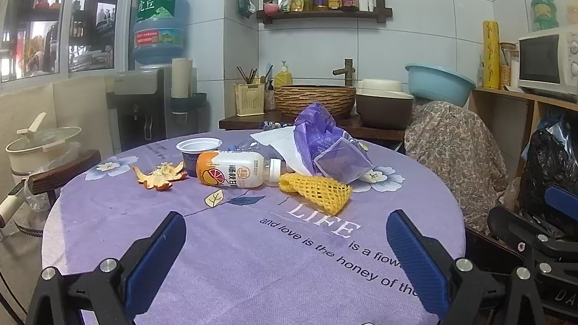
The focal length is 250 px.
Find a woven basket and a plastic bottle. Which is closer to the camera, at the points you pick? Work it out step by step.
Woven basket: pixel (293, 98), depth ~ 100.4 cm
Plastic bottle: pixel (217, 169), depth ~ 38.8 cm
Comparison: 38.8 < 100.4
Answer: plastic bottle
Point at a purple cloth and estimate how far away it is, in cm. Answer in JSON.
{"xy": [277, 300], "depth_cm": 18.6}
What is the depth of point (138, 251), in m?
0.073
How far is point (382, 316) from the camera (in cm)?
16.0
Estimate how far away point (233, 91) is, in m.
1.182
